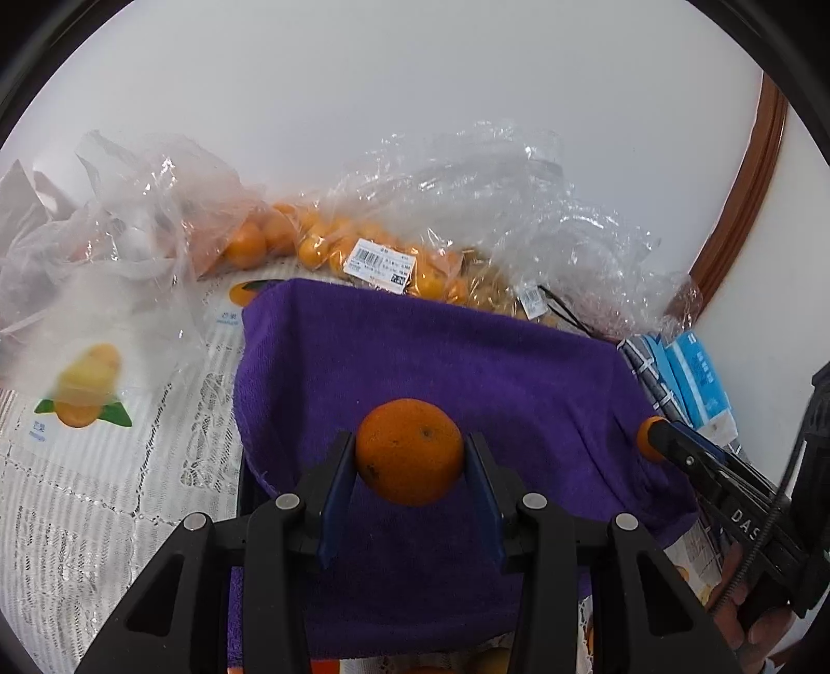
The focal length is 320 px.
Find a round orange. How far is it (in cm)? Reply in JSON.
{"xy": [407, 445], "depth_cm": 10.3}
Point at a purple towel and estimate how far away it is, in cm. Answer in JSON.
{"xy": [557, 406], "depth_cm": 24.2}
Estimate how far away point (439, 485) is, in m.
0.10
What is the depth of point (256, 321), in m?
0.18
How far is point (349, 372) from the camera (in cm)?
20.1
